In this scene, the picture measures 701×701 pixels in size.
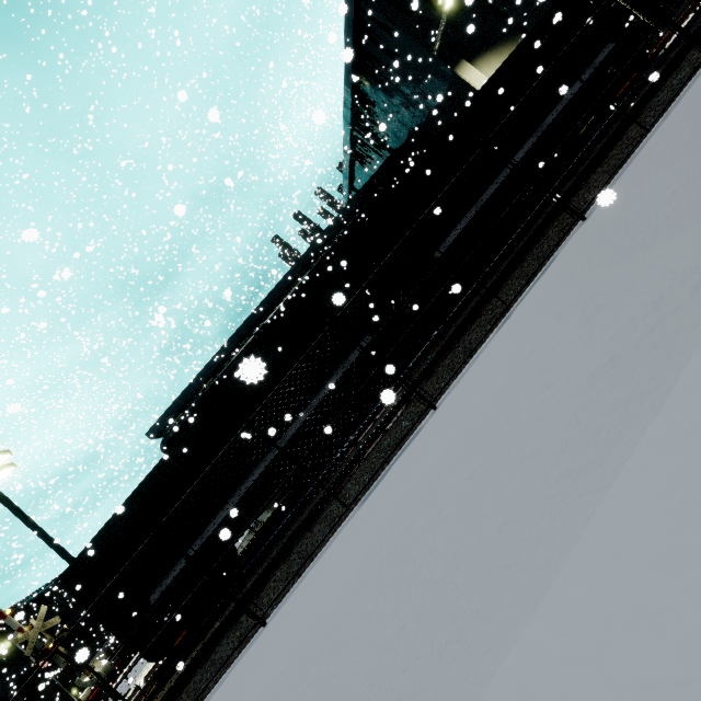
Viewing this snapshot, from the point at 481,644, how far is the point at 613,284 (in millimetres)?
3369

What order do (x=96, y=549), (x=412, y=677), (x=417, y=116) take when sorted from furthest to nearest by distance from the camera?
(x=417, y=116), (x=96, y=549), (x=412, y=677)

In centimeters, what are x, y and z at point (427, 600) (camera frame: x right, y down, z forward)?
(61, 197, 275)

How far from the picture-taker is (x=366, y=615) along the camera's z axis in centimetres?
309

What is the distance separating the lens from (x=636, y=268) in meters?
3.43

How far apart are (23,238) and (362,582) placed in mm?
5018

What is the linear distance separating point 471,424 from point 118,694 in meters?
6.41

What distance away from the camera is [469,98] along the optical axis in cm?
2111

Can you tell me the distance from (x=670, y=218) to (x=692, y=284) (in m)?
1.73

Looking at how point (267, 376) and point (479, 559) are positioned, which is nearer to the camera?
point (479, 559)

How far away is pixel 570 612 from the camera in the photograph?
134 cm

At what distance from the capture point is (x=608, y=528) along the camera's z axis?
4.73ft

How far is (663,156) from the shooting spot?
547 cm

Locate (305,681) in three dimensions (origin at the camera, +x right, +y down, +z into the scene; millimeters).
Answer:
(-405, 2949, 3119)

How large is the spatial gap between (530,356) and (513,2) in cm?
2889

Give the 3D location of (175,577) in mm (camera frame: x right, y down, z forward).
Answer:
(-5054, 6576, 10141)

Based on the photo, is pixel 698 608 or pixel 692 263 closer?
pixel 698 608

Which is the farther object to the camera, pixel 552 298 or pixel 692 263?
pixel 552 298

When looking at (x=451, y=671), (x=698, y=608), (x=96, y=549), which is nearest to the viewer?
(x=698, y=608)

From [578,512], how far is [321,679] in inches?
101

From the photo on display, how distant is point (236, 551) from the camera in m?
12.5

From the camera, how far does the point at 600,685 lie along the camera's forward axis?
110 cm

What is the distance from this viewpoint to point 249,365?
1923mm
